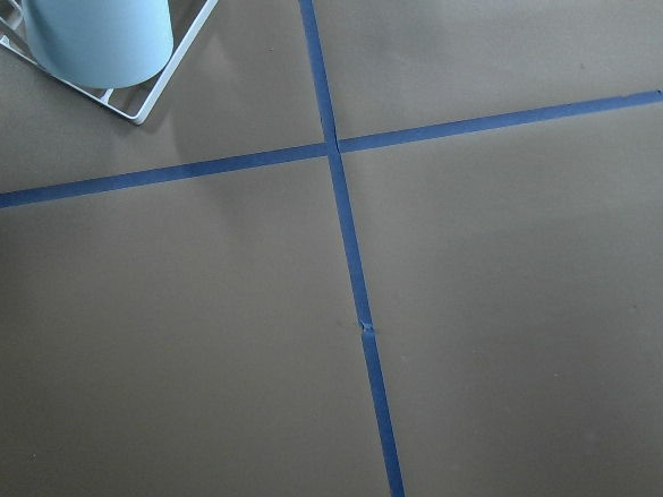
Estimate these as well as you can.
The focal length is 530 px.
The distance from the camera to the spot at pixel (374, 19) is 38.9 centimetres.
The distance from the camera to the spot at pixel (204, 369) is 36.0 centimetres.
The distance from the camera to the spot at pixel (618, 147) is 40.6 centimetres.
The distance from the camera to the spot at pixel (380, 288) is 37.8 centimetres.
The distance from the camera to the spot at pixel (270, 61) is 37.8 centimetres.
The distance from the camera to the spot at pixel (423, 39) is 39.3 centimetres.
